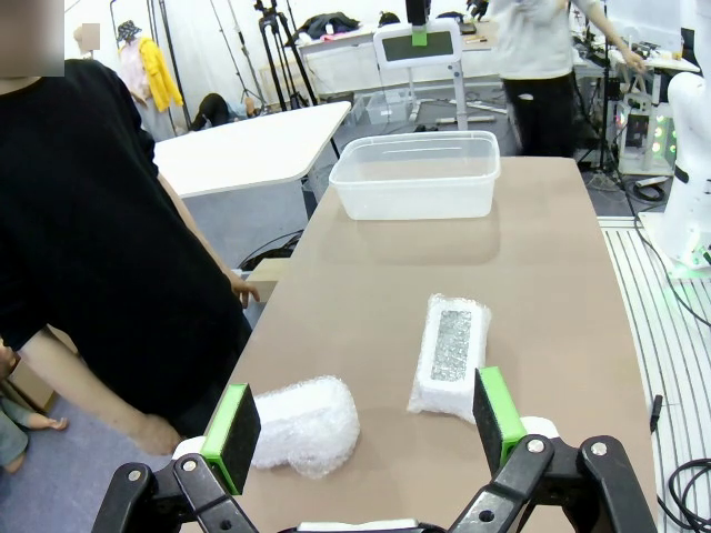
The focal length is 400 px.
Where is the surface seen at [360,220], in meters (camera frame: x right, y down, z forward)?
(0.003, -0.109, 0.826)

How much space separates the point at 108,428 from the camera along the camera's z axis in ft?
5.313

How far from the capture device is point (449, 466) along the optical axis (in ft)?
1.396

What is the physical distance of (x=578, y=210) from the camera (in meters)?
0.719

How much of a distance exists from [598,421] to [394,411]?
0.263m

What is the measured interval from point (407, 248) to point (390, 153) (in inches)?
11.00

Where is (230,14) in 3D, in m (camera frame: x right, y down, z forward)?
(-1.362, -2.738, 3.518)

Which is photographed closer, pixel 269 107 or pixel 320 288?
pixel 320 288

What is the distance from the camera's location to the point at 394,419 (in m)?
0.490

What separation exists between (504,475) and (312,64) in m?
4.153

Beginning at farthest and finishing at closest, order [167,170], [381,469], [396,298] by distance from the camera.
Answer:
[167,170] > [396,298] > [381,469]

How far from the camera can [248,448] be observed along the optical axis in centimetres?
12.9

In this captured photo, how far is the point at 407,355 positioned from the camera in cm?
56.0

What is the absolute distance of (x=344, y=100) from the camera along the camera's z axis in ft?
12.335

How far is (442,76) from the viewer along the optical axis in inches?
142.69

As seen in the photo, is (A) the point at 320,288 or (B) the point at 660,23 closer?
(A) the point at 320,288

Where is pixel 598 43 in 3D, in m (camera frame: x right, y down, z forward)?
(1.525, -1.463, 1.957)

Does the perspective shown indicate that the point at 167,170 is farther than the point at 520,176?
Yes

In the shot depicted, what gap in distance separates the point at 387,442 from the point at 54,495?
6.387ft

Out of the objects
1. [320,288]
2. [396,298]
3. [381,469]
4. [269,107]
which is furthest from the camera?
[269,107]

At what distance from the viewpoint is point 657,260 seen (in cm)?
73.2

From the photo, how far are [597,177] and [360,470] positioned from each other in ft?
7.900

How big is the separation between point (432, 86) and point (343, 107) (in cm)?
274.6
